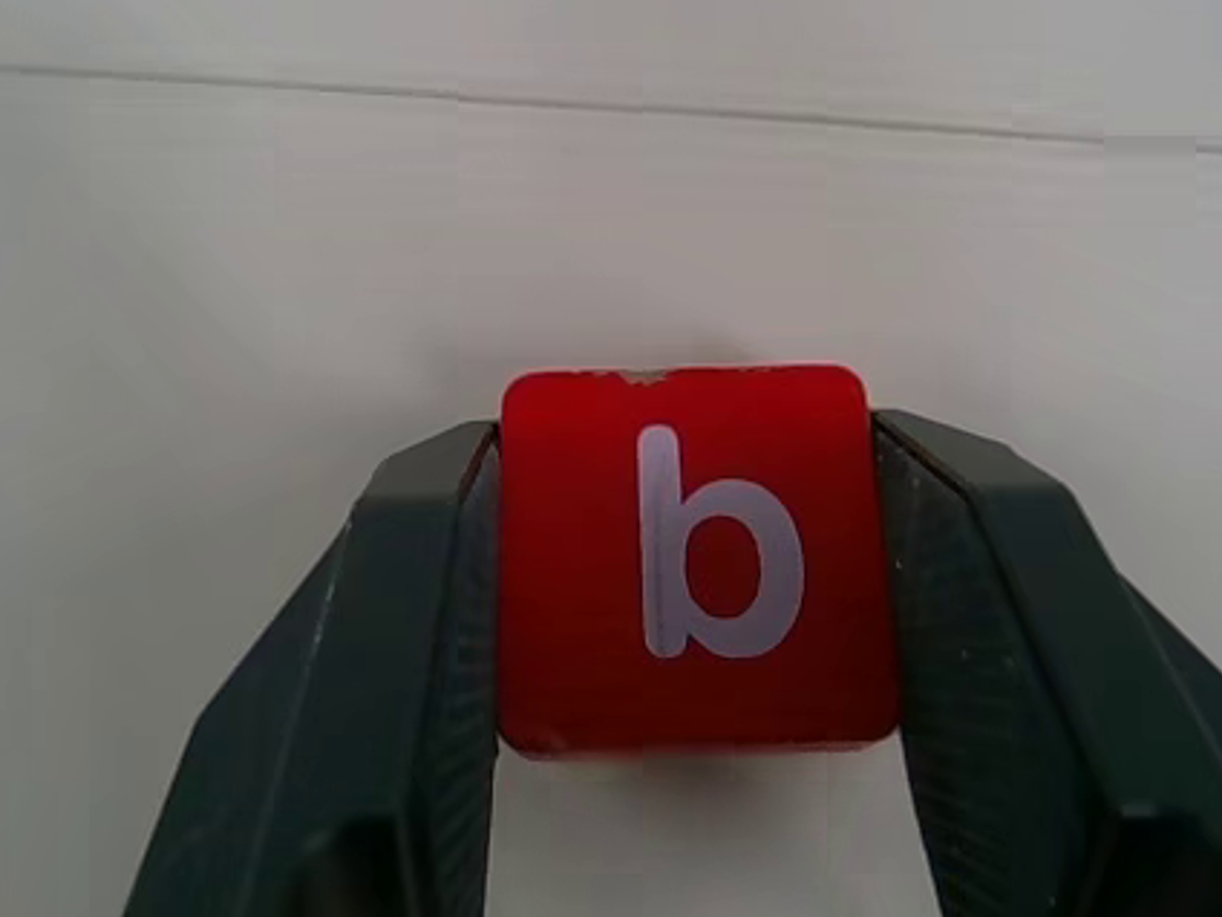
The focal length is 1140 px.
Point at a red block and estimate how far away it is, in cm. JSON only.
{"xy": [690, 511], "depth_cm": 9.2}
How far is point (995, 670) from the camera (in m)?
0.067
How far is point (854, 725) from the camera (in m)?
0.087
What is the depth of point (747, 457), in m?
0.093
